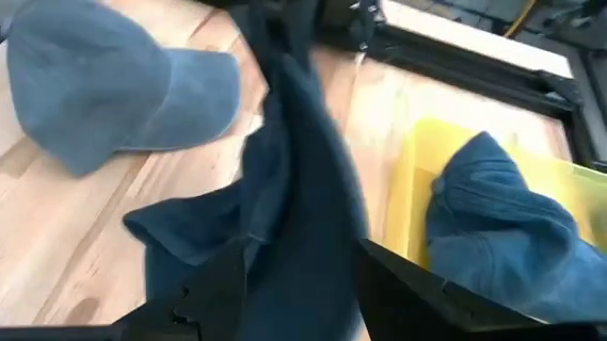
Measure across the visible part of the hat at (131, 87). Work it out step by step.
True span ≈ 21.5 cm
Edges: (11, 87), (239, 87)
Span in the image = 239 - 11 = 228 px
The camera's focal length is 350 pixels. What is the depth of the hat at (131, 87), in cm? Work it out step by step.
Distance from the camera = focal length · true span / span in the image = 350 · 21.5 / 228 = 33.0 cm
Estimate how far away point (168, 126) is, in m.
0.35
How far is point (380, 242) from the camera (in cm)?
34.3
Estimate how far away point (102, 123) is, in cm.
32.0
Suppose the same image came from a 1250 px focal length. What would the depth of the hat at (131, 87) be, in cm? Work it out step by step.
Distance from the camera = focal length · true span / span in the image = 1250 · 21.5 / 228 = 117.9 cm
